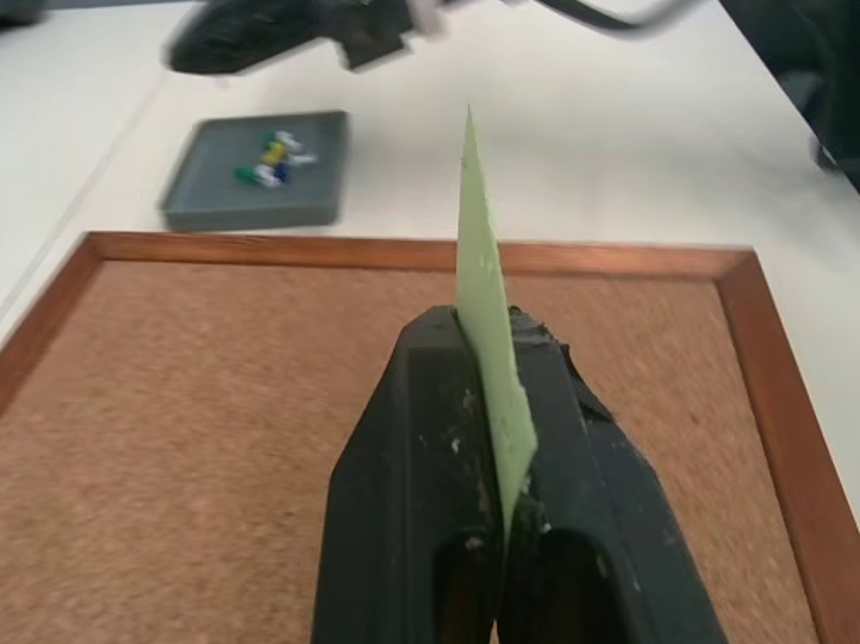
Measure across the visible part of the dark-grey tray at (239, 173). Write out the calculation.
Physical size ≈ 9.0 cm
Edge pixels: (173, 178), (344, 167)
Size in pixels = √((344 - 173)² + (178 - 167)²) = 171 px
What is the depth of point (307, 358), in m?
0.24
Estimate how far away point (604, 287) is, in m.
0.26
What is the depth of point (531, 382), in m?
0.07
